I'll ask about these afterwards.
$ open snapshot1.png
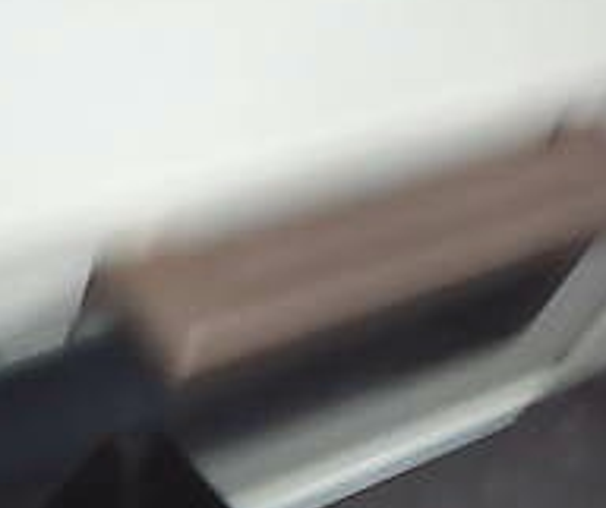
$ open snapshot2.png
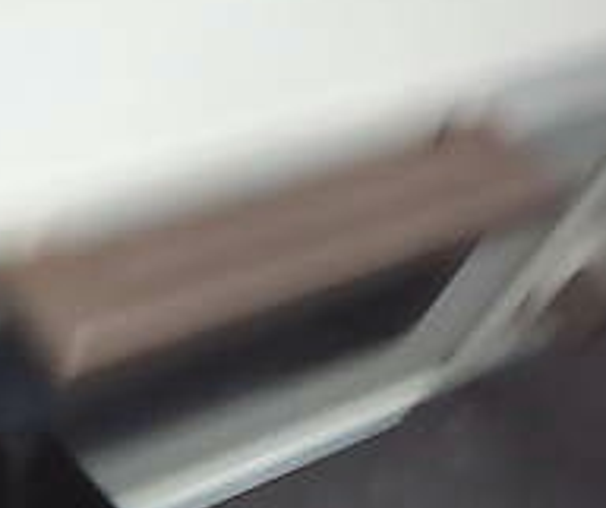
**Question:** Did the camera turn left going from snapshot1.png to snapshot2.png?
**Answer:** no

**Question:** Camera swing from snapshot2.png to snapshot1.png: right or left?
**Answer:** left

